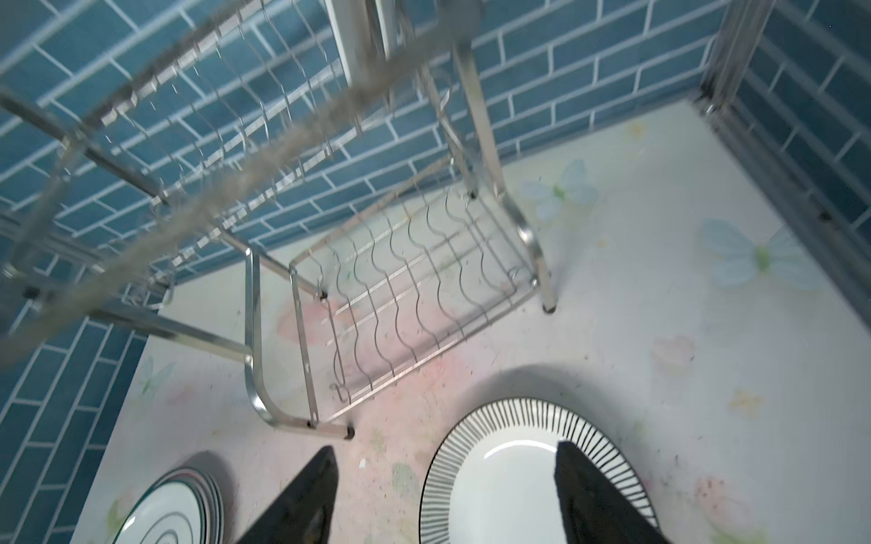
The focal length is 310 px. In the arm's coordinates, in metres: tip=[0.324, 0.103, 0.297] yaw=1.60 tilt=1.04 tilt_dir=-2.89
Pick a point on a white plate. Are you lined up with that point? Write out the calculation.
White plate: at (488, 499)
Going straight down, the gripper lands at: (533, 469)
Gap right in the picture ≈ -0.049 m
Gap up in the picture ≈ -0.026 m
Picture right, in the arm's axes = (cos(yaw), sin(yaw)) = (cos(1.60), sin(1.60)) = (-0.029, 1.000)
Picture up, in the arm's axes = (-sin(yaw), cos(yaw)) = (-1.000, -0.029)
Move = gap right × picture right + gap up × picture up = -0.049 × (-0.029, 1.000) + (-0.026) × (-1.000, -0.029) = (0.027, -0.048) m
Target = tip + move = (0.324, 0.103) + (0.027, -0.048) = (0.351, 0.055) m
Length of the move = √(0.027² + (-0.048)²) = 0.055 m
Lined up (within 0.02 m)? 0.055 ≥ 0.02, so no
